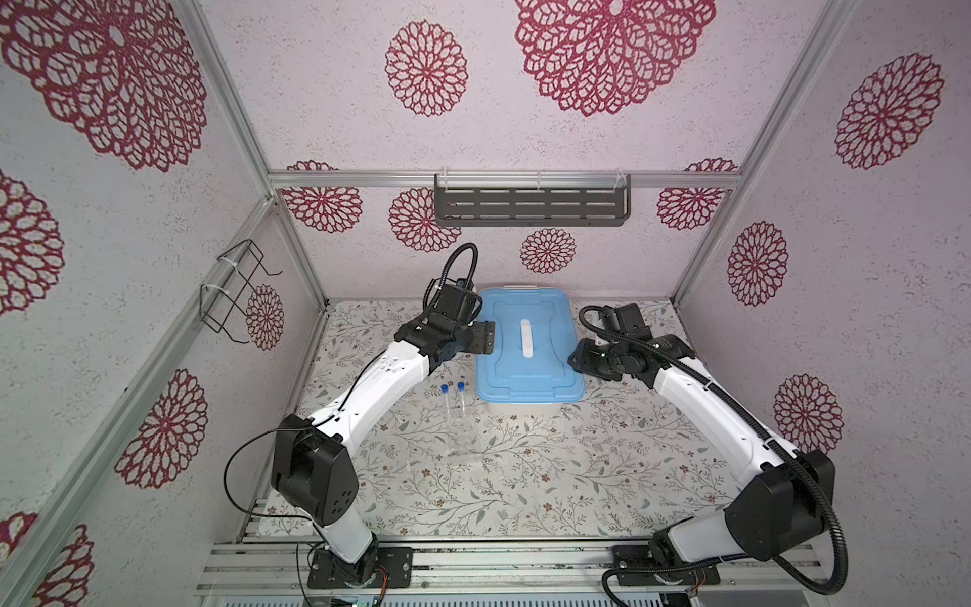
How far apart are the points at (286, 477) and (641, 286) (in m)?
1.16
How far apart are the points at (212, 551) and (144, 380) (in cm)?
41.6
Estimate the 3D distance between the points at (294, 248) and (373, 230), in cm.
23.6
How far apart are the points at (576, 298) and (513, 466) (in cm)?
63.3
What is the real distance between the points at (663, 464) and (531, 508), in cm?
33.8
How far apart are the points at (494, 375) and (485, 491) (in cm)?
26.6
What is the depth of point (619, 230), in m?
1.10
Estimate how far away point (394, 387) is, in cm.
52.7
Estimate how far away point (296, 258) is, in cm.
111.3
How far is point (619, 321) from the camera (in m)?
0.64
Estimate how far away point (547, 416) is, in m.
0.97
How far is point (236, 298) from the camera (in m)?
0.79
